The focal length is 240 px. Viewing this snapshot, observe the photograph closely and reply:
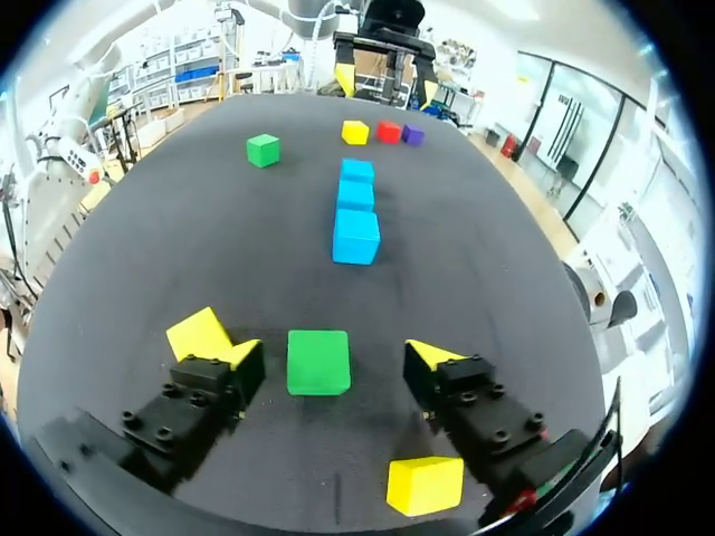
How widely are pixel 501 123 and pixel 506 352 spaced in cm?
537.5

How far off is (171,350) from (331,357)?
4.16 inches

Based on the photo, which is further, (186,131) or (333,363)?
(186,131)

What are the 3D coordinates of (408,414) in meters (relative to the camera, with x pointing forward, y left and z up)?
(0.113, -0.039, -0.091)

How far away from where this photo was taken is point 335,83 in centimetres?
320.5

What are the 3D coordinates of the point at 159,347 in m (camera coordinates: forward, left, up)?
(0.112, 0.119, -0.058)

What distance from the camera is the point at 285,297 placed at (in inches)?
6.07

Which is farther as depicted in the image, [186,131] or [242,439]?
[186,131]

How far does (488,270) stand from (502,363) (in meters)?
0.095

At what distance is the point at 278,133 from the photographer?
0.331 m

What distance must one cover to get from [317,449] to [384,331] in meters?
0.086

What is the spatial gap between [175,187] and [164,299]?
0.156m

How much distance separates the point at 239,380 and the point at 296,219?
0.505 ft

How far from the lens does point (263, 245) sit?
0.180 metres

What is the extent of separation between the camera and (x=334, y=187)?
0.247m

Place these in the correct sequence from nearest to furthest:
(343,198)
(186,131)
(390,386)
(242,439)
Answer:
(242,439) → (390,386) → (343,198) → (186,131)

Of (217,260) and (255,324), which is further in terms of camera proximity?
(217,260)

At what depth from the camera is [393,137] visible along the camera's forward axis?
36.0 cm

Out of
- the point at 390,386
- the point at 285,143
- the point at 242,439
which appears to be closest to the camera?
the point at 242,439

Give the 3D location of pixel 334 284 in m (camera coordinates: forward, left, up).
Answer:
(0.167, 0.006, -0.017)

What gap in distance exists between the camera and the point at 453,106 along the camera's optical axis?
3383 mm

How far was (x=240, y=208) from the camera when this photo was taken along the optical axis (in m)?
0.205

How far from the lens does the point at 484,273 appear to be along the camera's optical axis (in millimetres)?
197
